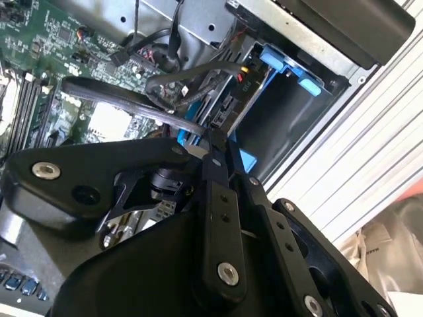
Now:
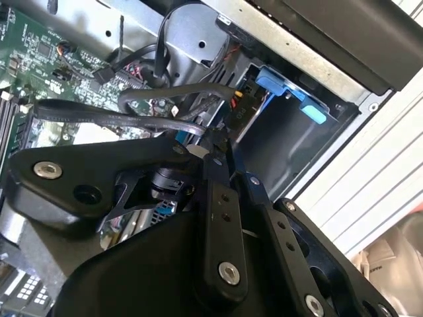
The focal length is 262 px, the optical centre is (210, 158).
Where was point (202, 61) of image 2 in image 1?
[211, 43]
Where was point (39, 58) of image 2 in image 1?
[59, 42]
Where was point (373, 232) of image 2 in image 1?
[369, 212]
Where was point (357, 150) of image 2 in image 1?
[354, 132]
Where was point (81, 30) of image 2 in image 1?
[98, 16]
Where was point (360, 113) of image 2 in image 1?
[350, 85]
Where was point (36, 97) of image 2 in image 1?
[56, 79]
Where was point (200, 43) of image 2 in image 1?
[210, 27]
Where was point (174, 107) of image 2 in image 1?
[184, 87]
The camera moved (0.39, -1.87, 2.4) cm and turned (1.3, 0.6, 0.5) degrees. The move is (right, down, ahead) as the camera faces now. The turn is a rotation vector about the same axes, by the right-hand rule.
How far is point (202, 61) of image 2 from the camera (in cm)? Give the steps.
Match in image 1: (211, 43)
Lens distortion: small
Corrected for the turn = (211, 43) rotated by (-1.3, -0.6, -0.5) degrees = (207, 50)
Disparity in y = 50 − 61 = -11 px
Pixels from centre = 50 − 158 = -108 px
Depth = (focal length × move down − pixels from centre × move ahead) ÷ disparity = (262 × (-1.87) − (-108) × 2.4) ÷ (-11) = (-489.94 − (-259.2)) ÷ (-11) = -230.74 ÷ (-11) = 21.0 cm
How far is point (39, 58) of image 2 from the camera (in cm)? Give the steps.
Match in image 1: (59, 42)
Lens distortion: small
Corrected for the turn = (59, 42) rotated by (-1.3, -0.6, -0.5) degrees = (56, 50)
Disparity in x = 56 − 39 = 17 px
Pixels from centre = 56 − 210 = -154 px
Depth = (focal length × move right − pixels from centre × move ahead) ÷ disparity = (262 × 0.39 − (-154) × 2.4) ÷ 17 = (102.18 − (-369.6)) ÷ 17 = 471.78 ÷ 17 = 27.8 cm
